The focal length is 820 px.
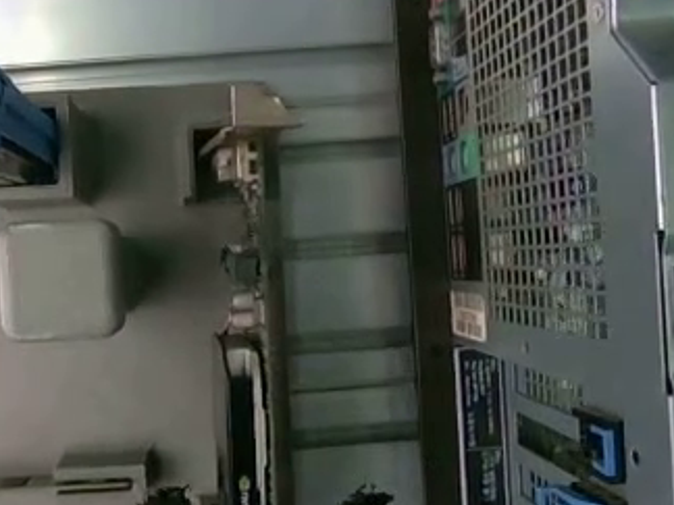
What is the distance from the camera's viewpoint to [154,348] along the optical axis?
12.98 inches

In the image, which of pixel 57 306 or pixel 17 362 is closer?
pixel 57 306

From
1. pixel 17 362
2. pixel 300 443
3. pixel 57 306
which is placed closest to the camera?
pixel 57 306

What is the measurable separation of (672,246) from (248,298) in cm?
12.9

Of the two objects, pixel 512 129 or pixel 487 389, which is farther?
pixel 487 389

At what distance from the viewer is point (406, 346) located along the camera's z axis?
1.151ft

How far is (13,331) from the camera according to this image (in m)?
0.19

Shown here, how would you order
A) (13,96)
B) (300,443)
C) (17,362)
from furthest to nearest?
(300,443) → (17,362) → (13,96)

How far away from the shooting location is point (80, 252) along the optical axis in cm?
19.0

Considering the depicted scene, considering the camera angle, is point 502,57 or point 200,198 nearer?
point 502,57

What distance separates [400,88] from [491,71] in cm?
6.3

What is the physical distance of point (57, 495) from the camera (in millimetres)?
301

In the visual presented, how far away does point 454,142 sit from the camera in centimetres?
32.2

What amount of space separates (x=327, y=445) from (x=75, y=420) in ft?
0.35

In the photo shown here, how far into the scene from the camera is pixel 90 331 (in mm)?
191

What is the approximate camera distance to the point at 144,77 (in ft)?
1.11

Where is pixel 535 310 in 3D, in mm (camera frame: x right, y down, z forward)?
(59, 18, 258)

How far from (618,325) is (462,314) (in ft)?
0.39

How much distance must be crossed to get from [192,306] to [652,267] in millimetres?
192

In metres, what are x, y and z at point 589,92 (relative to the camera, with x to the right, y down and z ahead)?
(0.062, -0.039, 0.214)

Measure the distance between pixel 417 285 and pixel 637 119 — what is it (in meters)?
0.15

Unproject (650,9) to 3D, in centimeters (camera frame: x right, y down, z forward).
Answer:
(7.2, -5.7, 20.4)

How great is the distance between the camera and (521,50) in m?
0.26
